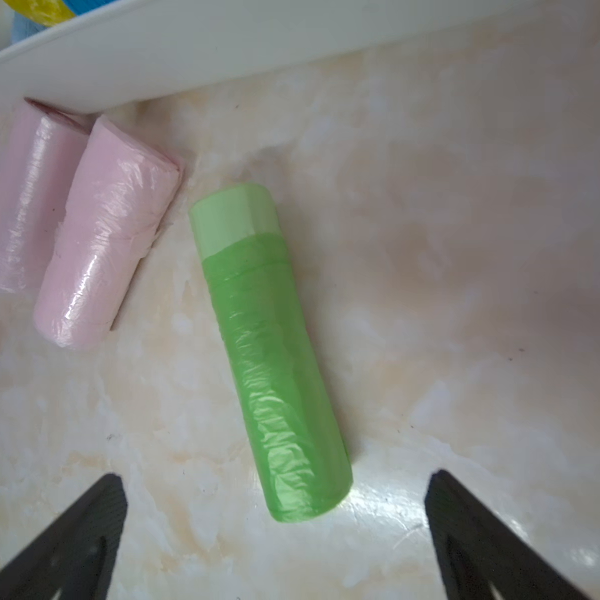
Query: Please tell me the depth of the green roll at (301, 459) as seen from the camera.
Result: Roughly 14.9 centimetres.
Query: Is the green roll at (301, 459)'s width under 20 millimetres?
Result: no
